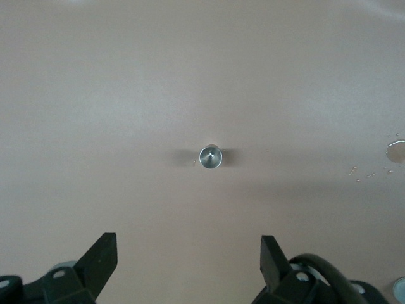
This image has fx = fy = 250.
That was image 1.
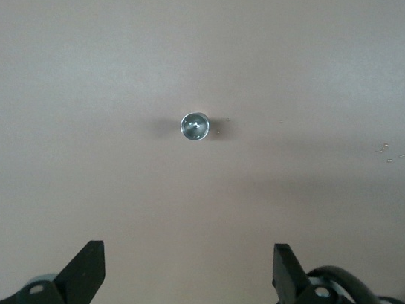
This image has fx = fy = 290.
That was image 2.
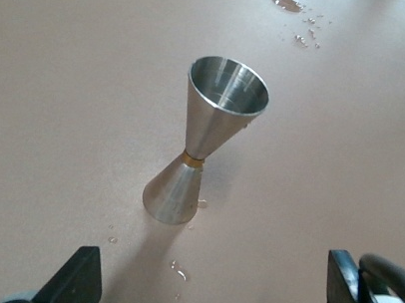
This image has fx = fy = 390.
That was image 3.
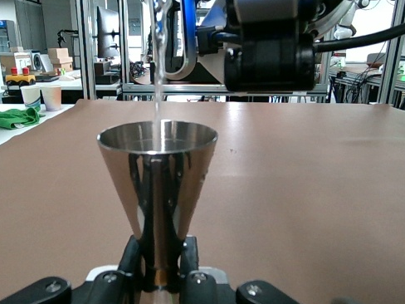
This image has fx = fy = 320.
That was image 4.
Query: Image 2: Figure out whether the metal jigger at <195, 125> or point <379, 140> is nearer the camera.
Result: The metal jigger at <195, 125>.
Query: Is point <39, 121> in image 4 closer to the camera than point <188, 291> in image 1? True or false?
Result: False.
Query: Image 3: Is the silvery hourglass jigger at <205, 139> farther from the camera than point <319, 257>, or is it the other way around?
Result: Point <319, 257>.
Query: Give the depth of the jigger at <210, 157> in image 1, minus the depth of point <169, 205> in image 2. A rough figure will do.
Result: -9 cm.
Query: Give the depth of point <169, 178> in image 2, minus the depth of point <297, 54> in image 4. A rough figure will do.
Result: 45 cm.
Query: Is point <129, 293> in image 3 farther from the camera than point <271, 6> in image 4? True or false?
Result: True.
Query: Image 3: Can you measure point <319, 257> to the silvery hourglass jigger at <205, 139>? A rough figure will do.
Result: 15 cm.
